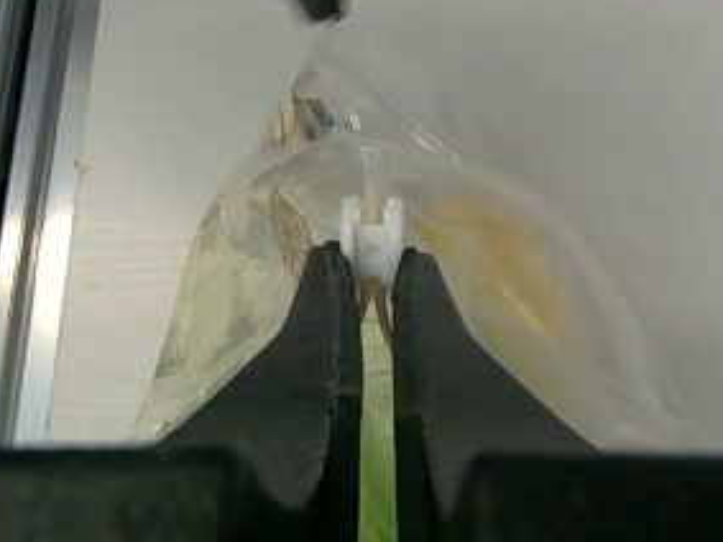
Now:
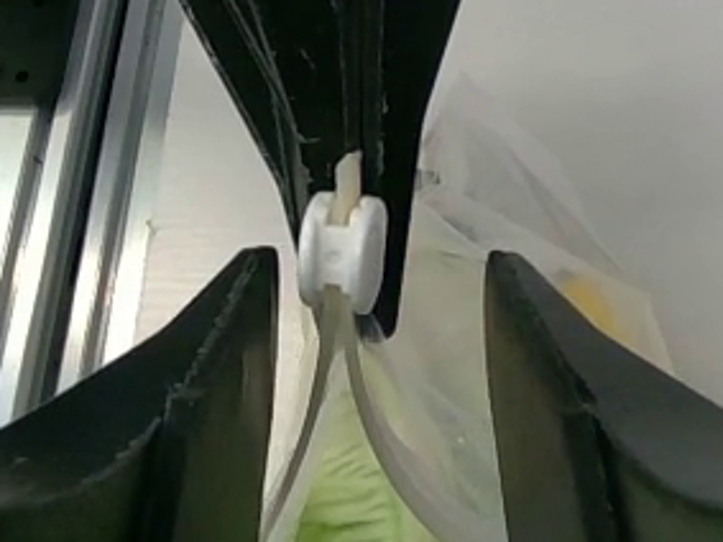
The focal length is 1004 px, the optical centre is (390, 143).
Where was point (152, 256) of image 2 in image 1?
[81, 198]
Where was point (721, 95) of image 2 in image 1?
[648, 30]
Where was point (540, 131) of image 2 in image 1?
[472, 66]
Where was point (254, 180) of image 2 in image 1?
[185, 118]
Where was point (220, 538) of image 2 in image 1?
on the gripper
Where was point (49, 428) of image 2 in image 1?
on the gripper
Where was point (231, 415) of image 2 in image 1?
on the gripper
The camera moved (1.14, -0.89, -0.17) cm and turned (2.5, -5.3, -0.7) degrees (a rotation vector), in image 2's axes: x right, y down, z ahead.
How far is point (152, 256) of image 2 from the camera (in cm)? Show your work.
Match in image 1: (81, 198)
Lens distortion: small
Without the rotation = (81, 198) rotated by (-2.5, 5.3, 0.7) degrees = (178, 237)
Parallax in x = 178 - 152 = 26 px
Pixels from centre = 178 - 390 = -212 px
Depth = (focal length * move right - pixels from centre * move ahead) / parallax = (1004 * 1.14 - (-212) * (-0.17)) / 26 = (1144.56 - 36.04) / 26 = 1108.52 / 26 = 42.6 cm
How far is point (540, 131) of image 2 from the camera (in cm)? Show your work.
Match in image 1: (472, 66)
Lens distortion: small
Without the rotation = (472, 66) rotated by (-2.5, 5.3, 0.7) degrees = (567, 111)
Parallax in x = 567 - 540 = 27 px
Pixels from centre = 567 - 390 = 177 px
Depth = (focal length * move right - pixels from centre * move ahead) / parallax = (1004 * 1.14 - 177 * (-0.17)) / 27 = (1144.56 - (-30.09)) / 27 = 1174.65 / 27 = 43.5 cm
